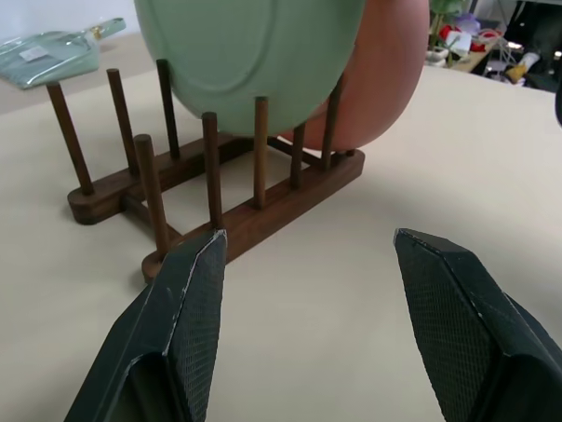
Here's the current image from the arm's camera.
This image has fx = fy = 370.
Of the point at (149, 334) and the pink plate at pixel (389, 69), the one sitting further away is the pink plate at pixel (389, 69).
Relative to the point at (121, 329), the point at (180, 64) is further back by 18.8 cm.
From where the picture was taken, the point at (77, 184) is about 28.3 cm away.
Measured from the camera, the point at (19, 67) is 46.6 cm away.
Looking through the camera, the point at (403, 245) is about 9.9 cm away.
